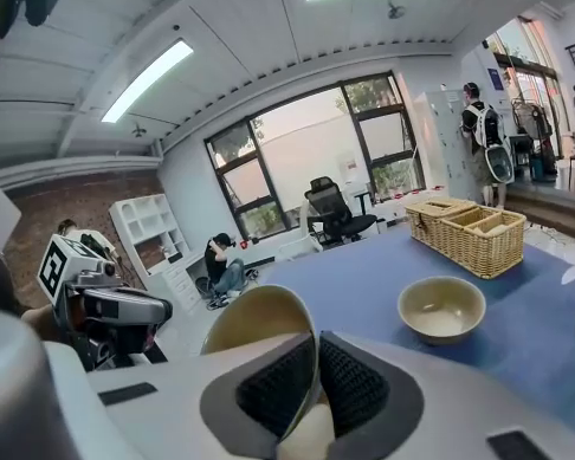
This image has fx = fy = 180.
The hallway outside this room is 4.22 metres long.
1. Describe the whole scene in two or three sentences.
A gripper holds a tan bowl over a table with a blue surface, where another bowl and a wicker basket sit. Behind the table is a bright room with large windows, a black office chair, white shelves and a brick wall. A few people are in the background, one sitting on the floor and another wearing a backpack.
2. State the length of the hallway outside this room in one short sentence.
The hallway is 4.22 metres long.
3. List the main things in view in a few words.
Bowls, wicker basket, gripper, office chair, shelves, windows, people
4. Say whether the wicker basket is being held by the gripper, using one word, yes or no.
No
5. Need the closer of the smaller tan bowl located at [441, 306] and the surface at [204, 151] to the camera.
the smaller tan bowl located at [441, 306]
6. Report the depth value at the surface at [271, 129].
10.0 feet
